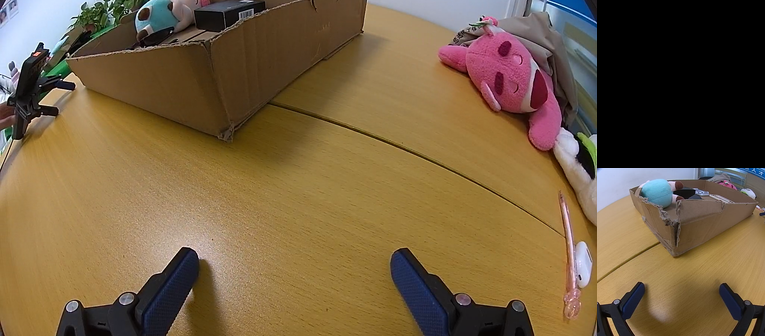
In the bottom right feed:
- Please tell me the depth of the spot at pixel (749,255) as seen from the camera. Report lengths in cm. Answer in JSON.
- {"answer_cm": 14.8}
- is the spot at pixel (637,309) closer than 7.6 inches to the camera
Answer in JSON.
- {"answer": true}
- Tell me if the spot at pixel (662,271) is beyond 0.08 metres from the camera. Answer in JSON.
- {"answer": true}
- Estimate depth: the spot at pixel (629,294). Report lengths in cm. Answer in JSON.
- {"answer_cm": 7.3}
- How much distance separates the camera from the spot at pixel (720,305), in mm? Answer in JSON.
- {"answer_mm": 93}
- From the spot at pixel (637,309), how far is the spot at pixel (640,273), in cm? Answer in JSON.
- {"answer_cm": 5.5}
